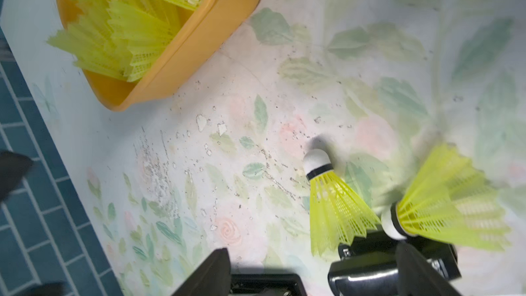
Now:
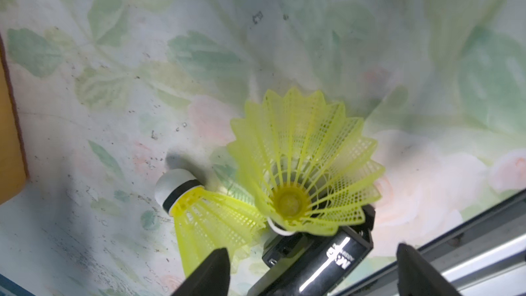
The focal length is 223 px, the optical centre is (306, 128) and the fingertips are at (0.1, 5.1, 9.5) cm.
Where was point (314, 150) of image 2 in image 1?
[445, 192]
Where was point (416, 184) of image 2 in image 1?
[500, 251]
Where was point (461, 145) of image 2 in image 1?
out of view
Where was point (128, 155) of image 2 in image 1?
[282, 120]
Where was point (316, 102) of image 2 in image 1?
[463, 164]
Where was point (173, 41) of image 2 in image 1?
[386, 79]
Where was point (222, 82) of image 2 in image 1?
[402, 118]
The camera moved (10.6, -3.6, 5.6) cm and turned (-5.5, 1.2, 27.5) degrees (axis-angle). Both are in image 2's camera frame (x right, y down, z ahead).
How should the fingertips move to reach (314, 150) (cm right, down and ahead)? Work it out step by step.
Same point in image 1: (445, 192)
Lens distortion: small
With the camera's turn undone = (445, 192) rotated by (5.5, -1.2, -27.5) degrees = (446, 101)
Disparity in x = 446 − 314 = 132 px
Pixels from centre = 446 − 306 = 140 px
Depth = (focal length × move right − pixels from centre × move ahead) / disparity = (223 × 10.6 − 140 × 5.6) / 132 = (2363.8 − 784) / 132 = 1579.8 / 132 = 12.0 cm
Right of the camera = (x − centre x) × depth / focal length = (314 − 306) × 12.0 / 223 = 0.4 cm
Down from the camera = (y − centre y) × depth / focal length = (150 − 128) × 12.0 / 223 = 1.2 cm
Offset = (right, down, depth) − fingertips = (0.4, 1.2, 12.0) − (0.1, 5.1, 9.5) = (0.3, -3.9, 2.5) cm
Between the fingers? no
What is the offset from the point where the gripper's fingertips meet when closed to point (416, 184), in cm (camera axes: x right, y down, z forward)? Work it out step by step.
Same point in image 1: (500, 251)
Lens distortion: small
With the camera's turn undone = (500, 251) rotated by (5.5, -1.2, -27.5) degrees = (515, 127)
Disparity in x = 515 − 416 = 99 px
Pixels from centre = 515 − 306 = 209 px
Depth = (focal length × move right − pixels from centre × move ahead) / disparity = (223 × 10.6 − 209 × 5.6) / 99 = (2363.8 − 1170.4) / 99 = 1193.4 / 99 = 12.1 cm
Right of the camera ≈ 5.9 cm
Down from the camera ≈ 2.8 cm
Offset = (right, down, depth) − fingertips = (5.9, 2.8, 12.1) − (0.1, 5.1, 9.5) = (5.8, -2.3, 2.6) cm
Between the fingers? no
